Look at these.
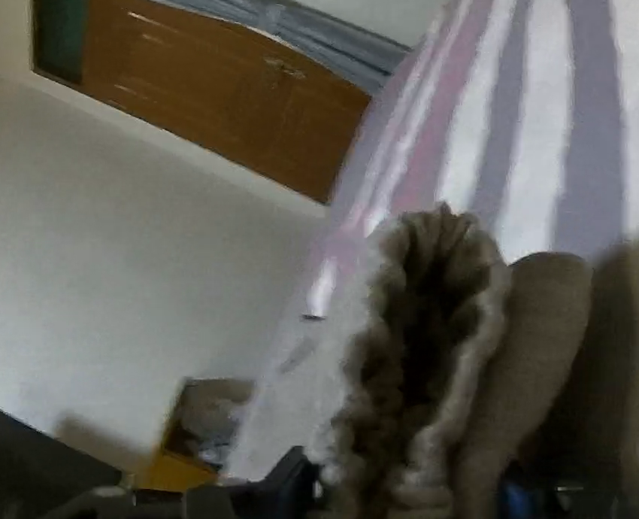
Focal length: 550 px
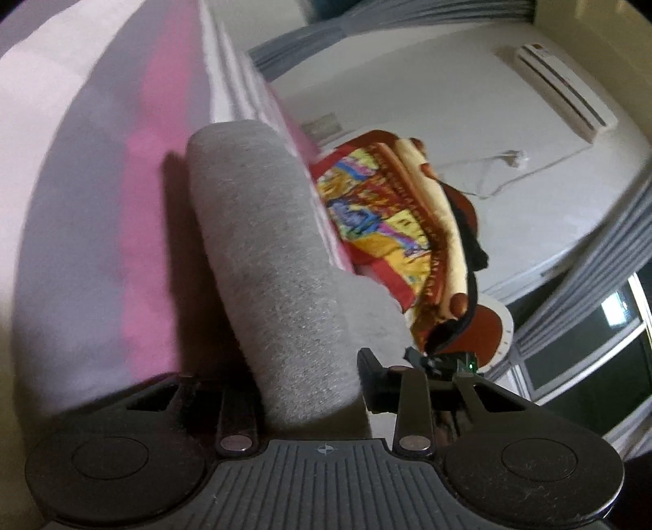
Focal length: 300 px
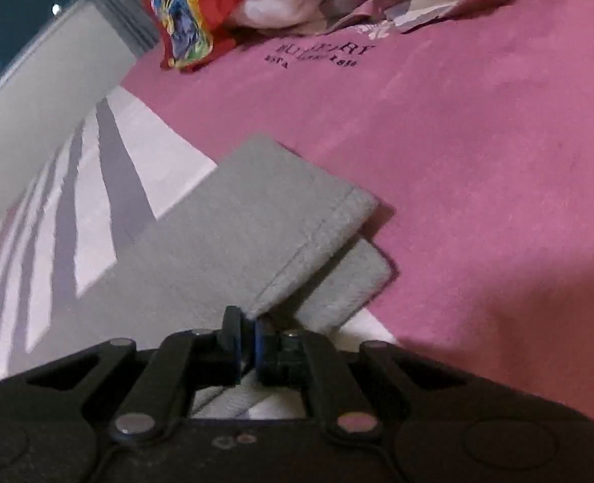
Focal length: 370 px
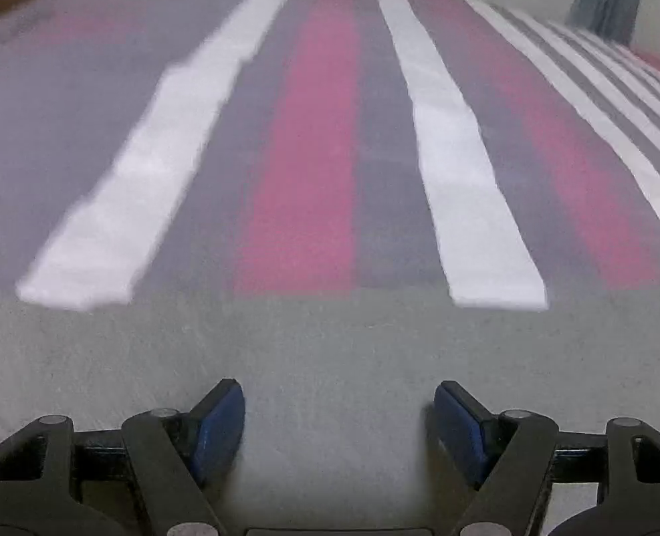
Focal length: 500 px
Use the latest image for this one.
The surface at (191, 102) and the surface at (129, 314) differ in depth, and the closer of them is the surface at (129, 314).
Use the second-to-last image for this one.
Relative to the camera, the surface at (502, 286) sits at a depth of 12.6cm.
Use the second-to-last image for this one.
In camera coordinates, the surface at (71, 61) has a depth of 155.6cm.
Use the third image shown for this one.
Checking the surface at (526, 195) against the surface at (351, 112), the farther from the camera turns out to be the surface at (351, 112).
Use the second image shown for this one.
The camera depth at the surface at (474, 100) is 153.1cm.
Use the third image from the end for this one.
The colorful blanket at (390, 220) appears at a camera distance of 88.5cm.
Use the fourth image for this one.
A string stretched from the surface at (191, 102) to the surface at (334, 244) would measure 19.2cm.
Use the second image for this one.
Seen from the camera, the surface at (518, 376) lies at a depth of 116.3cm.
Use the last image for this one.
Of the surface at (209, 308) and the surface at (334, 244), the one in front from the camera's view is the surface at (209, 308).
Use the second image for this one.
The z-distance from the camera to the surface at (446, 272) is 83.8cm.
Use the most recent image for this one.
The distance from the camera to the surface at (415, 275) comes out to 25.4cm.
